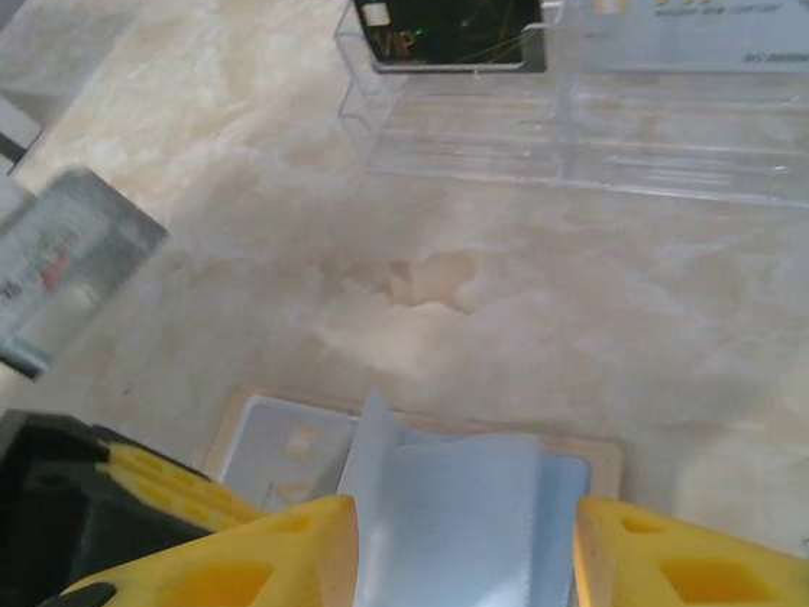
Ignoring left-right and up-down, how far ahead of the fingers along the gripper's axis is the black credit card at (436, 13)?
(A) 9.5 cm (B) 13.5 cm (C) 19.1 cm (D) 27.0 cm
C
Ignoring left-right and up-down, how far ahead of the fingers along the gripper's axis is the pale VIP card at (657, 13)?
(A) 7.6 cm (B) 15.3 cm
B
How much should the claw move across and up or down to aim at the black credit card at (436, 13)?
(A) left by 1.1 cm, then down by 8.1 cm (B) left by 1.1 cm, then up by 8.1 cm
B
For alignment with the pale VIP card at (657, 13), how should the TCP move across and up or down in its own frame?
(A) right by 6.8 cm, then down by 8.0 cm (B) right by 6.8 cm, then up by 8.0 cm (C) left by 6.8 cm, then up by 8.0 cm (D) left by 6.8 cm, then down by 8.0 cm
B
